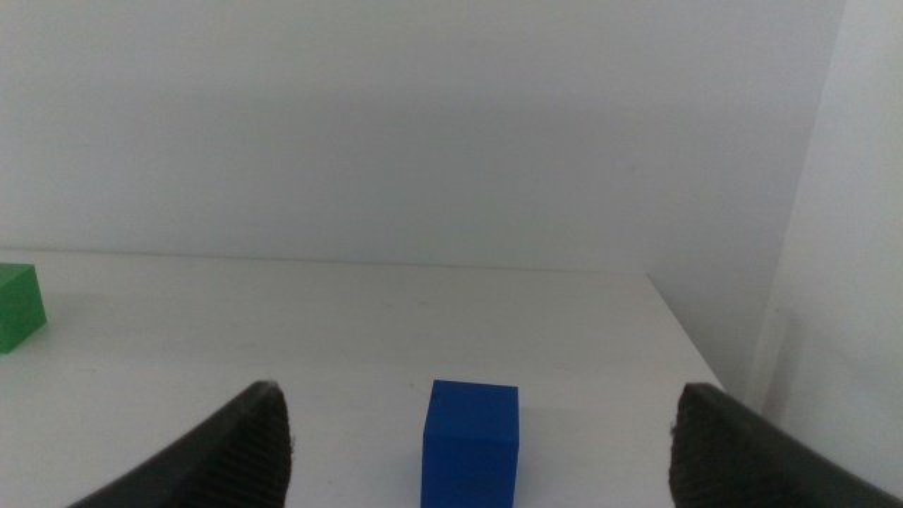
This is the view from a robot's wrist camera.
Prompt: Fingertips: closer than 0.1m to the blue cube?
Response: no

